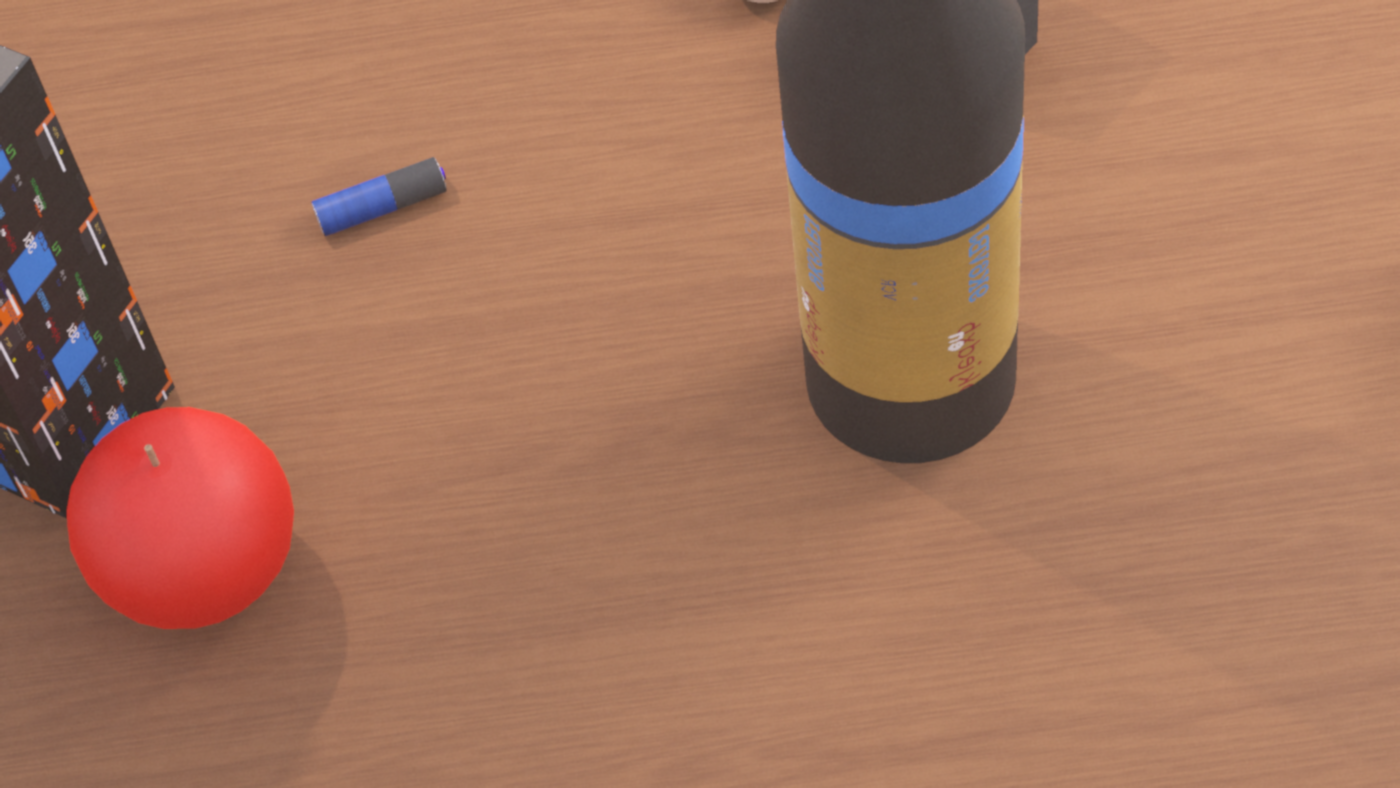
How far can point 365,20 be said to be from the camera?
1102mm

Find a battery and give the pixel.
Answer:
[379,196]

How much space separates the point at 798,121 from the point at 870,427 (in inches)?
6.06

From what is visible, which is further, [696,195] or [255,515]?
[696,195]

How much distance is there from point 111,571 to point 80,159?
0.23m

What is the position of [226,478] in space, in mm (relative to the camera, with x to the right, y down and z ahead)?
(-158, 28, 909)

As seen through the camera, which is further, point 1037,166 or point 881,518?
point 1037,166

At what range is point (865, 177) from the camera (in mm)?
832

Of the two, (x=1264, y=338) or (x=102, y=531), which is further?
(x=1264, y=338)

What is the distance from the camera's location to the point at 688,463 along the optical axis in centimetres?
97.3

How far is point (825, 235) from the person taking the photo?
87.1 cm

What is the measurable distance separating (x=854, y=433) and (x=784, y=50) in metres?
0.18

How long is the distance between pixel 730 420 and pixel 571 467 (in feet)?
0.20

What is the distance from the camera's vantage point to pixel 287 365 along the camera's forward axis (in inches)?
39.82

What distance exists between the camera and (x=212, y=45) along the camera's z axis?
110.2 centimetres

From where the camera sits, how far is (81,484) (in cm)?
91.7

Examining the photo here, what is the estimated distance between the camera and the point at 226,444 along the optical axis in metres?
0.92

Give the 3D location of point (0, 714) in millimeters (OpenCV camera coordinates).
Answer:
(-241, 110, 940)
